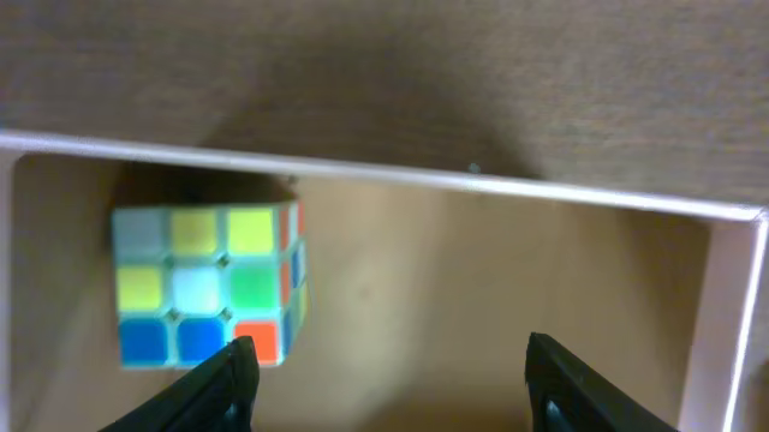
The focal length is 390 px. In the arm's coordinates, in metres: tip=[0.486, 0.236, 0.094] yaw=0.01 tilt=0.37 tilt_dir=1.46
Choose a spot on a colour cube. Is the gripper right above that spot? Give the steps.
Colour cube: at (206, 282)
Spot straight below the gripper: (372, 273)
Error right in the image: about -0.065 m
Error up in the image: about 0.005 m (measured parallel to the ground, though from here the point appears below the landing spot)
Image right, in the arm's axes = (cos(yaw), sin(yaw)) = (cos(0.01), sin(0.01)) = (1.000, 0.010)
Image up, in the arm's axes = (-sin(yaw), cos(yaw)) = (-0.010, 1.000)
Move = error right * image right + error up * image up = -0.065 * (1.000, 0.010) + 0.005 * (-0.010, 1.000) = (-0.065, 0.004) m
Target = tip + move = (0.486, 0.236) + (-0.065, 0.004) = (0.421, 0.240) m
Length of the move = sqrt((-0.065)^2 + 0.004^2) = 0.065 m
Lined up (within 0.02 m)? 0.065 >= 0.02, so no
